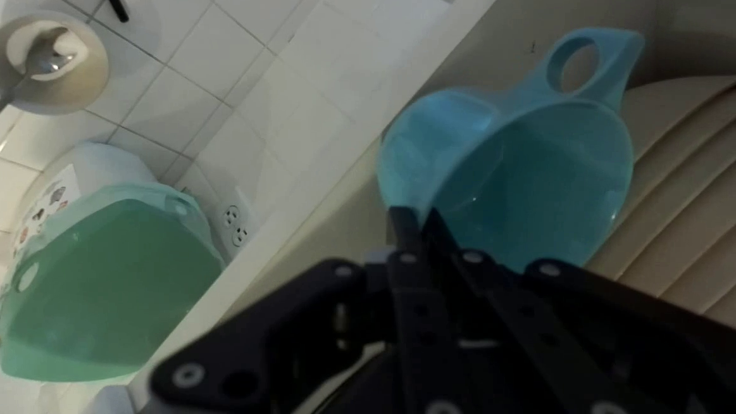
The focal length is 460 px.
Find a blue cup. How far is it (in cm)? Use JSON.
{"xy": [520, 173], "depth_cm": 21.9}
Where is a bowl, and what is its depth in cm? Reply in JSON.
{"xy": [89, 82], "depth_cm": 57.9}
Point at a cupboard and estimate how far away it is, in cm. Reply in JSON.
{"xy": [495, 28], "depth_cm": 21.6}
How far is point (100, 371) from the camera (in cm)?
61.6
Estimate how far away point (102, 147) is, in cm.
67.7
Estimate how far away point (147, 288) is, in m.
0.581
